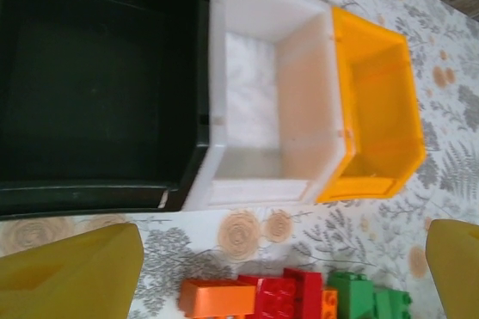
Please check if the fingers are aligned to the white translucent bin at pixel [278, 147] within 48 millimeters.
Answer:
no
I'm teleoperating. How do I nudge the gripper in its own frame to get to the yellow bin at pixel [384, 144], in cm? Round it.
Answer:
right 12 centimeters; down 13 centimeters; forward 26 centimeters
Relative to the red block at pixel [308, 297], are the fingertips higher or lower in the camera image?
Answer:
higher
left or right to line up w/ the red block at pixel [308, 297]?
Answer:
right
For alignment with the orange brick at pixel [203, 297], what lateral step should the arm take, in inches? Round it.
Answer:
left 2 inches
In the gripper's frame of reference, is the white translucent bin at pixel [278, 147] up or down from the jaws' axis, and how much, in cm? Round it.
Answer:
down 11 centimeters
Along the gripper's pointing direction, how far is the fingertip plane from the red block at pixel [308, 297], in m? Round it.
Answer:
0.12 meters
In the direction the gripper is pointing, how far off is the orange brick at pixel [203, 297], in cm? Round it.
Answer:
8 centimeters
